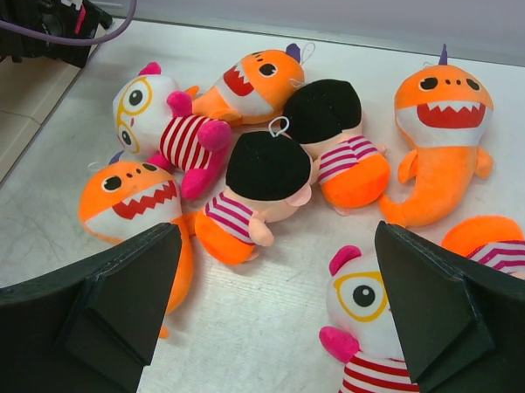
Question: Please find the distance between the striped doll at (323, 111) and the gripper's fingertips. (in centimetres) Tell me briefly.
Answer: 30.3 centimetres in a straight line.

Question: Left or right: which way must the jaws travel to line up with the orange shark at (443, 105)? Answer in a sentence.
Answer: I'd say right.

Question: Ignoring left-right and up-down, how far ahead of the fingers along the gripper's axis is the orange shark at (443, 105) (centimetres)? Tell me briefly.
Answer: Approx. 24.7 centimetres.

